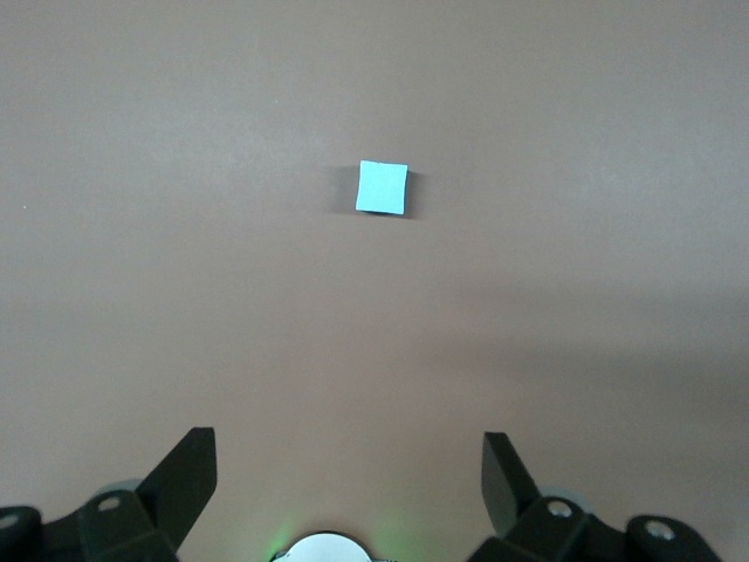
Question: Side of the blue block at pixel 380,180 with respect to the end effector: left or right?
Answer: The answer is right.

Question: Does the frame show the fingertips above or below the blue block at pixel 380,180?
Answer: The fingertips appear below the blue block at pixel 380,180 in the frame.

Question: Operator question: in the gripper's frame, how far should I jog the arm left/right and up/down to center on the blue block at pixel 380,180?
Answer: It's 1.3 cm to the right and 15.5 cm up in the gripper's frame.

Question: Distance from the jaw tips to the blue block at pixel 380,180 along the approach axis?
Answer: About 40.0 cm along the axis.

